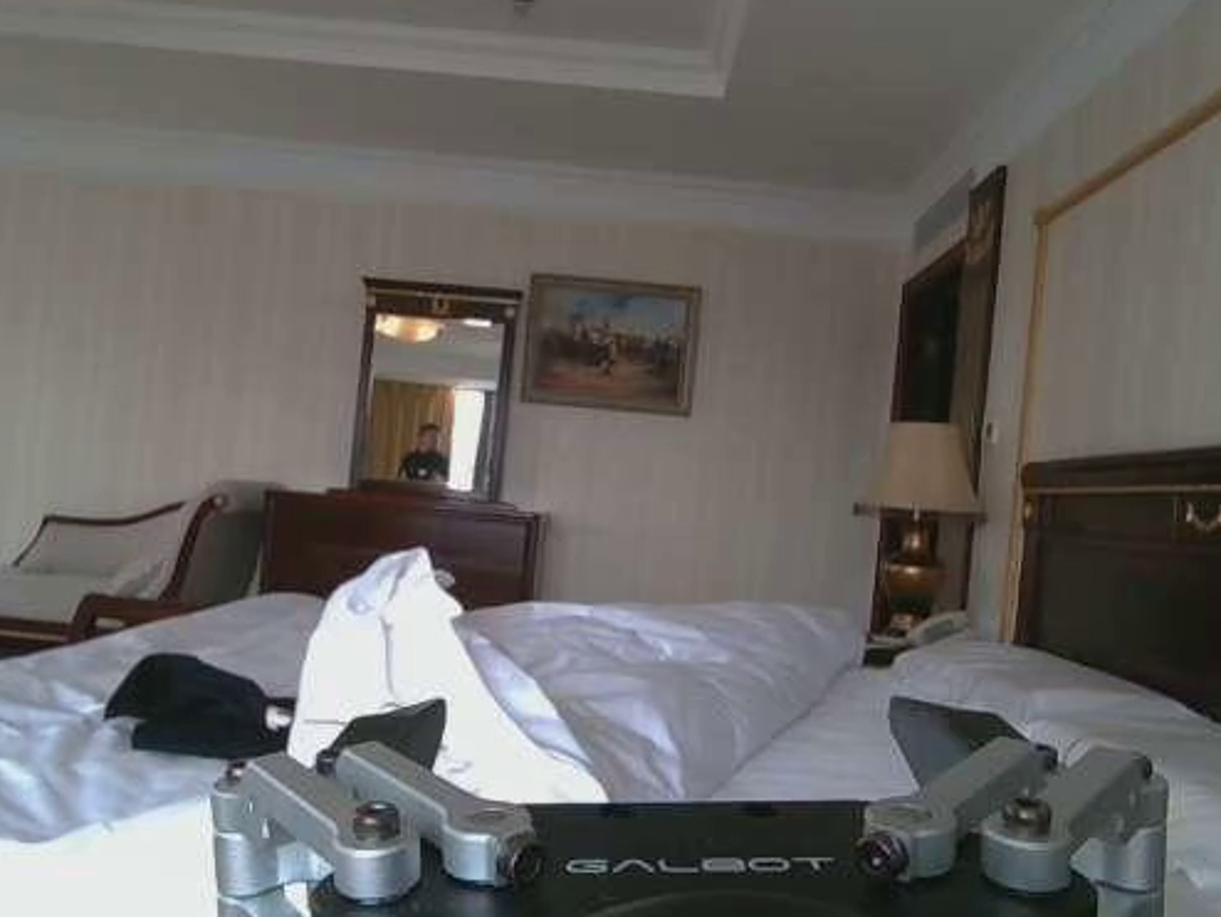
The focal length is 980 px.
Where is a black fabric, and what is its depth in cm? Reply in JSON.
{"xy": [194, 705], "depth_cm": 124.7}
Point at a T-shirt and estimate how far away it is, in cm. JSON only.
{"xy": [423, 463], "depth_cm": 447.3}
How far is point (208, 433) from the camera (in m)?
4.493
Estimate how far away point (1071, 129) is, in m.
2.855
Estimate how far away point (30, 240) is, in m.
4.493
